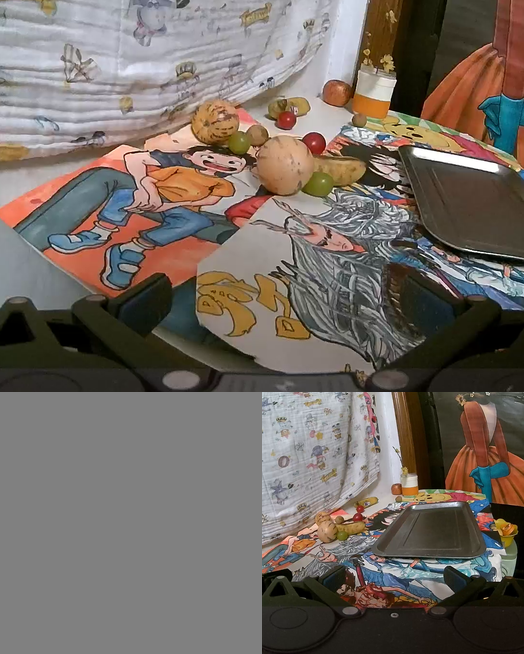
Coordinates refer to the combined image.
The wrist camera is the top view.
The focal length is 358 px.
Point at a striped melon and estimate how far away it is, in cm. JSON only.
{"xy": [215, 120], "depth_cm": 38.6}
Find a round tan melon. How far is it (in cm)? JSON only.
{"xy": [284, 170], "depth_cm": 30.1}
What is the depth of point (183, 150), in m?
0.38
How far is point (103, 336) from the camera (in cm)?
7.0
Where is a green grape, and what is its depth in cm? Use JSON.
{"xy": [318, 184], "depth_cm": 33.0}
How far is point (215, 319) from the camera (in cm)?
15.7
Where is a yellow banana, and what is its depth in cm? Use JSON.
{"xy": [342, 170], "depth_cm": 35.3}
